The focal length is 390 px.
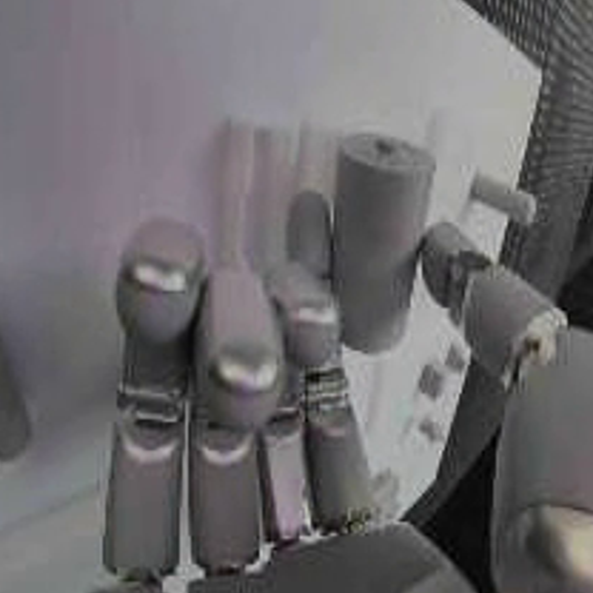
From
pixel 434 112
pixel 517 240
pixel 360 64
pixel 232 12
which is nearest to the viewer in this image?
pixel 232 12

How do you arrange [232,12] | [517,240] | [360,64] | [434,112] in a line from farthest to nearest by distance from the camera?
[517,240], [434,112], [360,64], [232,12]

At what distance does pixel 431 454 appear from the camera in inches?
15.37

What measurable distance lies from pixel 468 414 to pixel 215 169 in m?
0.425

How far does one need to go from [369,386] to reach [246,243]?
132mm

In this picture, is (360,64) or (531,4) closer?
(360,64)

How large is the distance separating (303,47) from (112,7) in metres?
0.068

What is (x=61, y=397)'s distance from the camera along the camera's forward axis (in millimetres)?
118

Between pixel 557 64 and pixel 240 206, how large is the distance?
0.347 m

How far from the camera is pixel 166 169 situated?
118 mm

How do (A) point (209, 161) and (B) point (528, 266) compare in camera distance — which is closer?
(A) point (209, 161)

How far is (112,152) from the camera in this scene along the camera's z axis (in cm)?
10.6

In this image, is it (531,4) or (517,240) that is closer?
(531,4)

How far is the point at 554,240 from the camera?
471 mm

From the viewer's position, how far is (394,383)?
0.267 m

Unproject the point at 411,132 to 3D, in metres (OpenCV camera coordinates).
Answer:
(0.057, -0.068, 0.185)

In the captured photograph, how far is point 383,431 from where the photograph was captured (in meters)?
0.282

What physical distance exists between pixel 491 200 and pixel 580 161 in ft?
1.252

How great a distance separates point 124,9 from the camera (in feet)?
0.305

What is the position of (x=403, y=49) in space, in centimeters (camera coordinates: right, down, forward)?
(4.7, -9.4, 16.3)

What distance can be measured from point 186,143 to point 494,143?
225 millimetres

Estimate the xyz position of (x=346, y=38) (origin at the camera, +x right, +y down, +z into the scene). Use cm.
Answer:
(1.7, -8.3, 14.2)

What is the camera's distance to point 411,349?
261mm
